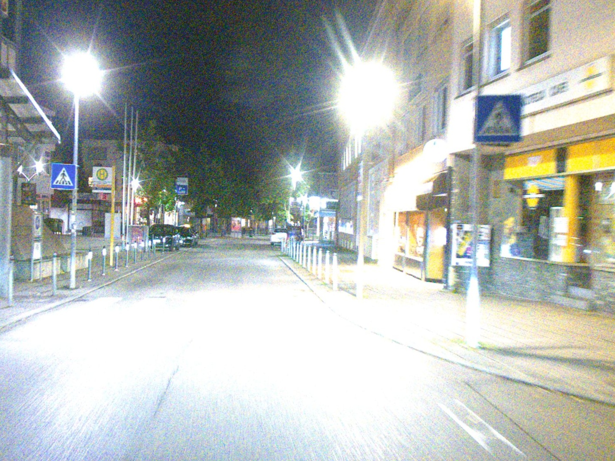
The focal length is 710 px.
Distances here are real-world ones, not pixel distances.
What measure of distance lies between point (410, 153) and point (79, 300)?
14.0 metres

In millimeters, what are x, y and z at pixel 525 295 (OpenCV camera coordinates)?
(5059, 1454, 16838)

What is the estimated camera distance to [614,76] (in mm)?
11351

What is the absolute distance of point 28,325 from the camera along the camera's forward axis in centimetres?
1124

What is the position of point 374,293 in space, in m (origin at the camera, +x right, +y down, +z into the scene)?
(1.66, 1.47, 17.62)

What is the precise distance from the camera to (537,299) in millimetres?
16226

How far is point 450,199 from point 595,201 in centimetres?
438

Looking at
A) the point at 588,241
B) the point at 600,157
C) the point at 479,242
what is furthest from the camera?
the point at 479,242

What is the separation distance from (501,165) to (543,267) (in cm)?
337

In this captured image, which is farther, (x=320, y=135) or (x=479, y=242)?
(x=320, y=135)

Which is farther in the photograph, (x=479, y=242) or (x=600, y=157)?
(x=479, y=242)

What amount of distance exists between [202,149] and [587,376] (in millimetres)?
73788

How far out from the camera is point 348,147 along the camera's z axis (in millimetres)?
56314

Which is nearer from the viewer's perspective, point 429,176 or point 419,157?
point 429,176

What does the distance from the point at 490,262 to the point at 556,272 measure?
3.12m

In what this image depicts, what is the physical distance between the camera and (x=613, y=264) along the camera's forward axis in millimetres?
13469

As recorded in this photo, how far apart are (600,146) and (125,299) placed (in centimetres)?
1040

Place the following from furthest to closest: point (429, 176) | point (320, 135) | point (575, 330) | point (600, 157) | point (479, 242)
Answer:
1. point (320, 135)
2. point (429, 176)
3. point (479, 242)
4. point (600, 157)
5. point (575, 330)

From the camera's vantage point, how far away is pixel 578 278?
49.1 ft

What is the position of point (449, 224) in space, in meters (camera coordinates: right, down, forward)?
(3.70, -0.15, 18.73)

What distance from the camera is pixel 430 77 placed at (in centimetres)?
2235

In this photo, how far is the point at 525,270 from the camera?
1690 centimetres

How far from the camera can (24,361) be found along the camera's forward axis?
812 centimetres
